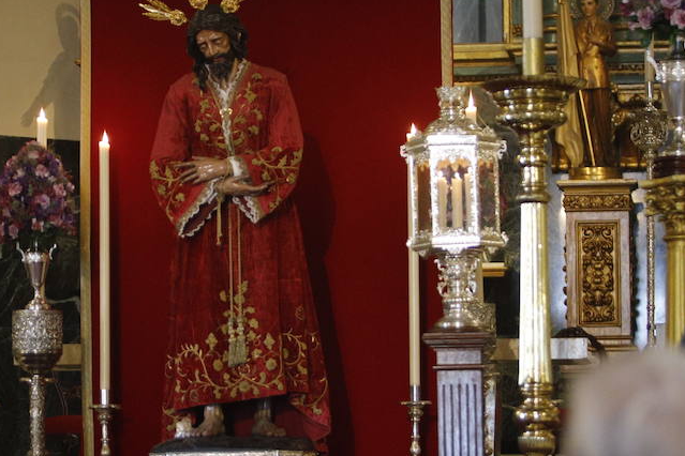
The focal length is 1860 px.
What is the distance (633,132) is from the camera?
36.6ft

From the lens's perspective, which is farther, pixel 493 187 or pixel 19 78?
pixel 19 78

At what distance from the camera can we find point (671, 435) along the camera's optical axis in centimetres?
189

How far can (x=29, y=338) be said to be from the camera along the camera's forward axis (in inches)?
278

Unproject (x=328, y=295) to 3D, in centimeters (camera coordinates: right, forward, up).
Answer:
(-6, 804, -29)

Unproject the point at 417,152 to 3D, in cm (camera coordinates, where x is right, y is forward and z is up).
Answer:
(26, 658, 26)

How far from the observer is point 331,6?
8273 mm

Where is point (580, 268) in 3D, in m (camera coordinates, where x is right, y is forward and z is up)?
(1.39, 11.02, -0.24)

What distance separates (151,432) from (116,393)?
23 centimetres

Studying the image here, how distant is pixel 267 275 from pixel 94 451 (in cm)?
112

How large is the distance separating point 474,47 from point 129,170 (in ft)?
13.2

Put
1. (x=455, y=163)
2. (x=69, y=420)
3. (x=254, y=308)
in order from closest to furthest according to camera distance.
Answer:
1. (x=455, y=163)
2. (x=254, y=308)
3. (x=69, y=420)

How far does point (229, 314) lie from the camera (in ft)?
25.1

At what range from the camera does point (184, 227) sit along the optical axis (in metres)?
7.66

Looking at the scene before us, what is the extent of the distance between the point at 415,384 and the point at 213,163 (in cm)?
121

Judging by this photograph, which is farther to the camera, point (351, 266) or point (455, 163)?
point (351, 266)

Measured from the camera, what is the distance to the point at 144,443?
318 inches

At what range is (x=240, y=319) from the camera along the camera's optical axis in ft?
25.0

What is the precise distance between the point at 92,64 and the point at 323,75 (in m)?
1.05

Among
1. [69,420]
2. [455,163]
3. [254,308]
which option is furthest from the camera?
[69,420]

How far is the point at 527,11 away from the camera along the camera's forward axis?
4955 millimetres

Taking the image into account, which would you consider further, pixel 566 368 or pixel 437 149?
pixel 566 368

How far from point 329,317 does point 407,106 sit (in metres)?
0.97
